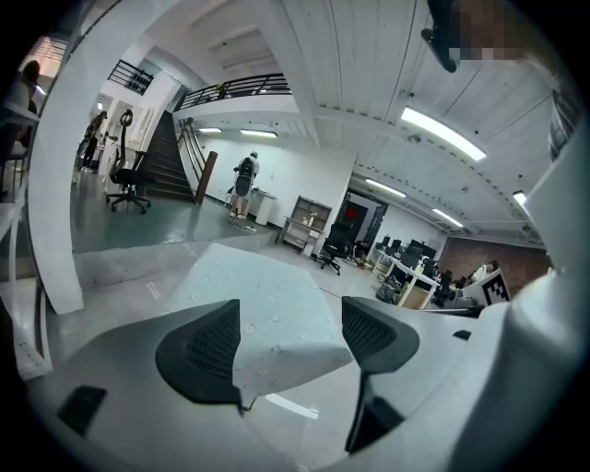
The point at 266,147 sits 12.2 ft from the camera.
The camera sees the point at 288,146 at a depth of 11.6 ft.
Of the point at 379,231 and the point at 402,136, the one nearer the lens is the point at 402,136.
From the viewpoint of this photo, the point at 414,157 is 6.9 ft away.
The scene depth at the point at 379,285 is 10.2 ft.
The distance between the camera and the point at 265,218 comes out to 11.0 ft.
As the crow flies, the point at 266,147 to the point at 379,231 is 15.4 ft.
